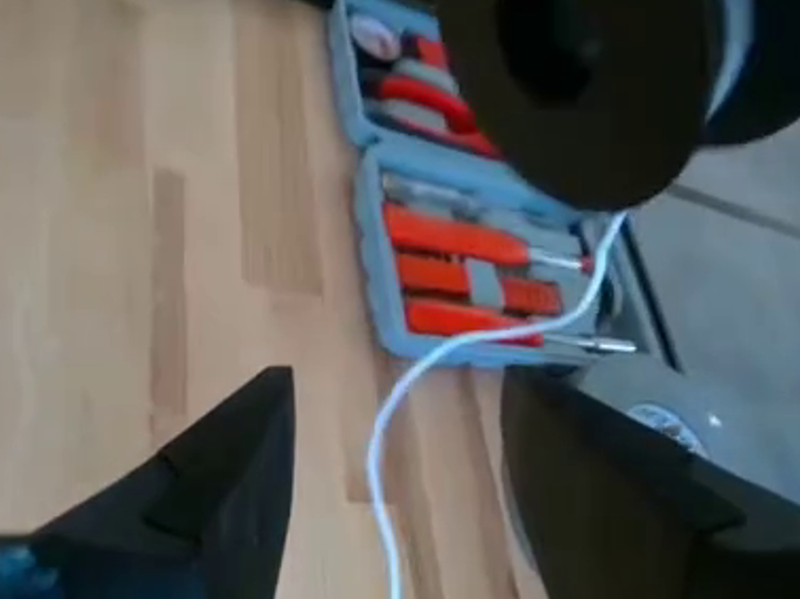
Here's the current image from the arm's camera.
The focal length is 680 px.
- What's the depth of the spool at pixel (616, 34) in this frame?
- 10.4 cm
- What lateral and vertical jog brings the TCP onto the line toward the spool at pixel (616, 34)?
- 3.2 cm right / 5.5 cm up
